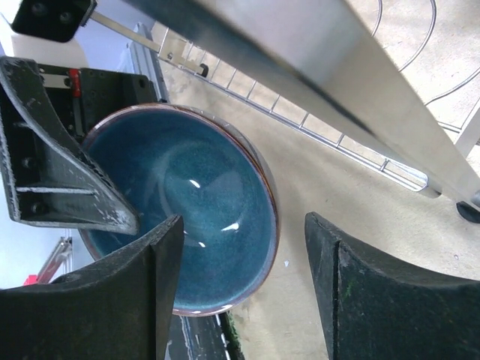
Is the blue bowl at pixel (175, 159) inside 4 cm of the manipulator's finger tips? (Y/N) N
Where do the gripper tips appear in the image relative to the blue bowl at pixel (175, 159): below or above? below
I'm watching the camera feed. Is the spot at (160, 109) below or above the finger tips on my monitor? above
